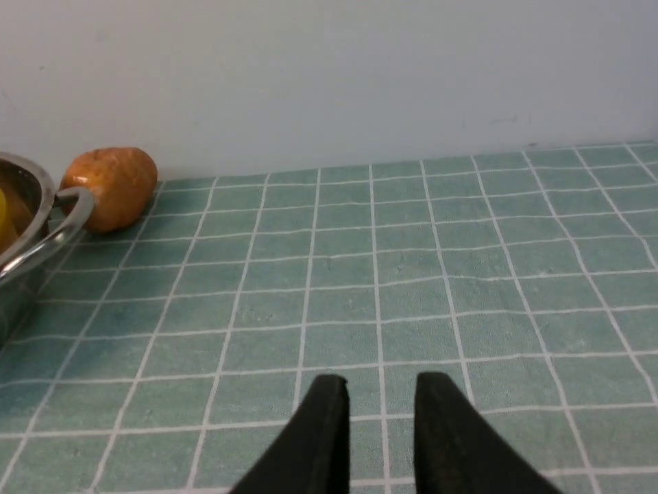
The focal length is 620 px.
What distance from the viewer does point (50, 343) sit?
400 millimetres

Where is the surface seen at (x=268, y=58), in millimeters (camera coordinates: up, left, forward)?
(156, 50, 522)

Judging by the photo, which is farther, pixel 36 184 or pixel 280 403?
pixel 36 184

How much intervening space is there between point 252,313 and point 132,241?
14.9cm

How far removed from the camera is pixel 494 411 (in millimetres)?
313

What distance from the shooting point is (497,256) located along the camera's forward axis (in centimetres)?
42.8

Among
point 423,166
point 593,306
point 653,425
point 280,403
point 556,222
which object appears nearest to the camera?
point 653,425

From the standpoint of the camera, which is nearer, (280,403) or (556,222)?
(280,403)

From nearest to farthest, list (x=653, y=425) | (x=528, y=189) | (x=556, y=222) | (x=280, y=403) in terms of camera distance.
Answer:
(x=653, y=425)
(x=280, y=403)
(x=556, y=222)
(x=528, y=189)

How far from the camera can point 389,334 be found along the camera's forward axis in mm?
372

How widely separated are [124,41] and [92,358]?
0.269m

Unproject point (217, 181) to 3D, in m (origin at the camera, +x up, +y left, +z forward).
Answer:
(0.060, 0.102, 0.576)

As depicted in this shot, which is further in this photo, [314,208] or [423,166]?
[423,166]

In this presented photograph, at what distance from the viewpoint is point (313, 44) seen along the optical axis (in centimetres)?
51.3

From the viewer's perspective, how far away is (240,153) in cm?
57.5

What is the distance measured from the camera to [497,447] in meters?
0.086

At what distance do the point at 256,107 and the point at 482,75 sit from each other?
0.196 metres

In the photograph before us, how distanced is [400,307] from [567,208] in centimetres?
17.2

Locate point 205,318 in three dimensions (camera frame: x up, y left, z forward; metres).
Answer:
(-0.046, 0.079, 0.406)

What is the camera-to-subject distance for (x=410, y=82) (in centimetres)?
53.0

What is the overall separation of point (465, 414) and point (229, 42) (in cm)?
47.2

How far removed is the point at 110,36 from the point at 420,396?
19.43 inches

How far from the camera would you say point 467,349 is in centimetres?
35.3
